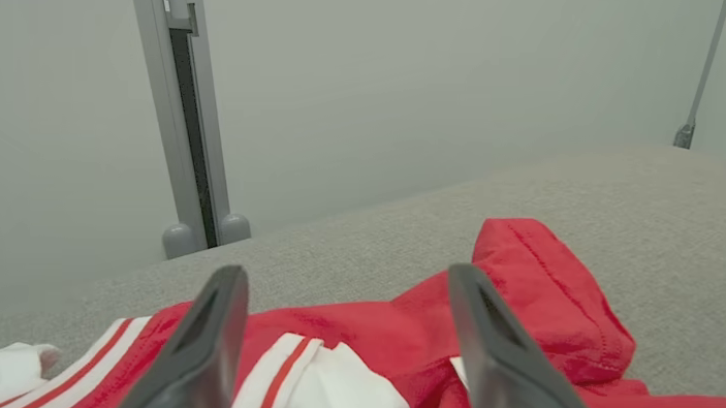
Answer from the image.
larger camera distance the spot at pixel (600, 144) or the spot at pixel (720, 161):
the spot at pixel (600, 144)
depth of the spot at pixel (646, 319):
0.270 meters
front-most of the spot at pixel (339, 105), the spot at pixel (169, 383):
the spot at pixel (169, 383)
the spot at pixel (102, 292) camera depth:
0.316 meters
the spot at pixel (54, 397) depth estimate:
0.186 meters
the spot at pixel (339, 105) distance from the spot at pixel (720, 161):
0.453 meters
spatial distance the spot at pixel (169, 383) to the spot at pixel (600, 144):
1.086 meters
